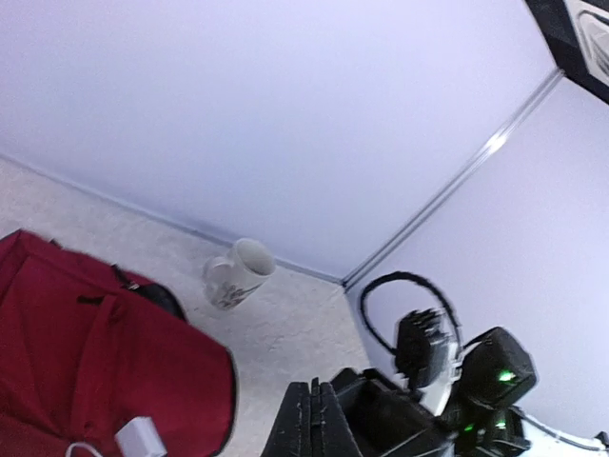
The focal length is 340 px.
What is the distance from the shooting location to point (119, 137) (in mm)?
590

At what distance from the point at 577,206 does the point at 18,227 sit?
1.155 metres

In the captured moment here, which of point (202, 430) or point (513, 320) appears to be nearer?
point (202, 430)

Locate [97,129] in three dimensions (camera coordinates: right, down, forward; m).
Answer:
(-0.414, -0.199, 0.562)

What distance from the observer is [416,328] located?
0.210 m

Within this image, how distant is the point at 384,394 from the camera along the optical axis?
0.782ft

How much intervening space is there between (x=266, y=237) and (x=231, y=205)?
145mm

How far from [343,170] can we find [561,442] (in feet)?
2.262

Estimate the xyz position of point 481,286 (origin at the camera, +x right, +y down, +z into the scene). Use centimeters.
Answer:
(43.6, 14.0, 74.5)

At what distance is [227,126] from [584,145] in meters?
0.842

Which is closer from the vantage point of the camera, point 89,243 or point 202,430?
point 202,430

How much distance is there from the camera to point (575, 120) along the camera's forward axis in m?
0.640

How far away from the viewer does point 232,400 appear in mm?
442

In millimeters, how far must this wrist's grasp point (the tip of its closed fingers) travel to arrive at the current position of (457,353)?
161

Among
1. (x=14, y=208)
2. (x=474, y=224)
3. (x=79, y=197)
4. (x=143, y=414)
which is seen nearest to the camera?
(x=143, y=414)

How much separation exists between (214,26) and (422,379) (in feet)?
1.944

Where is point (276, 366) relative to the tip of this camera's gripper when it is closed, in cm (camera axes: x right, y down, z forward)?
(-6.0, 22.9, 55.5)

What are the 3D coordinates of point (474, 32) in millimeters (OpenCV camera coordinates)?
(377, -437, 596)

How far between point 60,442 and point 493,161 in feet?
3.544

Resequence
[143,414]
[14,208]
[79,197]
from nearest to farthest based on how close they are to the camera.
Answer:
[143,414] → [14,208] → [79,197]

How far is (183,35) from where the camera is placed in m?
0.495

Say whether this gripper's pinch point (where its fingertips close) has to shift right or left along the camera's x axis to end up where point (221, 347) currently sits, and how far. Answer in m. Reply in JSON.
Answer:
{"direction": "left", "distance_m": 0.135}

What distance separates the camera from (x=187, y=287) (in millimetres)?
649

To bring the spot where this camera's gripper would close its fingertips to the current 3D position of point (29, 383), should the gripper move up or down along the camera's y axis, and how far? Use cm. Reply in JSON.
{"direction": "down", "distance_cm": 13.6}

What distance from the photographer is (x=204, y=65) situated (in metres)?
0.544

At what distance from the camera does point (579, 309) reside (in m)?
0.531

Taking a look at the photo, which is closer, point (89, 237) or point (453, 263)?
point (89, 237)
